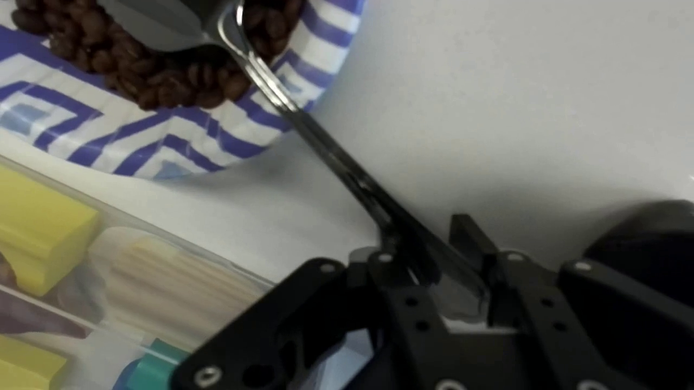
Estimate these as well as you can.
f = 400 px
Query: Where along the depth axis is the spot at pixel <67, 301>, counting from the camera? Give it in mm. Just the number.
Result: 201
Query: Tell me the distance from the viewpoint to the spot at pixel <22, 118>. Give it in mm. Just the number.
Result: 118
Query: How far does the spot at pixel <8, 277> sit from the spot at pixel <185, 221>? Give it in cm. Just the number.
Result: 7.8
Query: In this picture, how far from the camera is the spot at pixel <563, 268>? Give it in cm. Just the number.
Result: 12.2
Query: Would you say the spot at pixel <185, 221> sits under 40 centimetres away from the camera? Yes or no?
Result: yes
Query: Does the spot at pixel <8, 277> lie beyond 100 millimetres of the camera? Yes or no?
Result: yes
